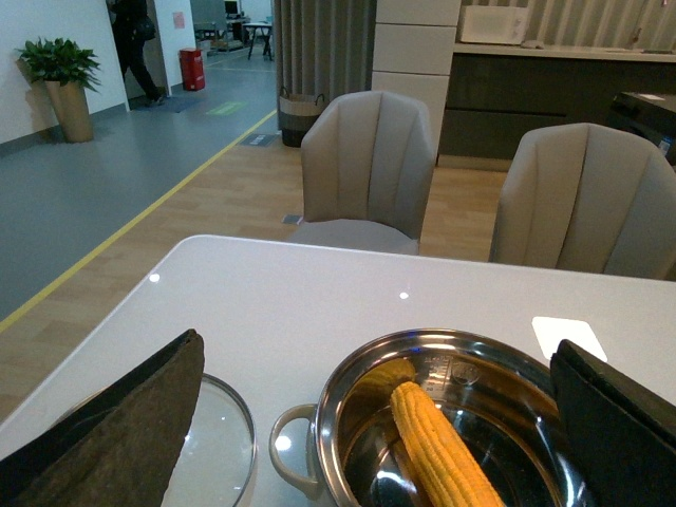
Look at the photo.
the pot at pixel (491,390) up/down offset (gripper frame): down 25 centimeters
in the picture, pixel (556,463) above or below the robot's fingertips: below
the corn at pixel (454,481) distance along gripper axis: 12 centimeters
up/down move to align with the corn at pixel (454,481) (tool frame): down 25 centimeters
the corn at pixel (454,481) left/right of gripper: right
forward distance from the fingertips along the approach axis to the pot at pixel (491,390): 21 centimeters
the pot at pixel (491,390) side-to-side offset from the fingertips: right 14 centimeters
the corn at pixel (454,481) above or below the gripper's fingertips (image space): below
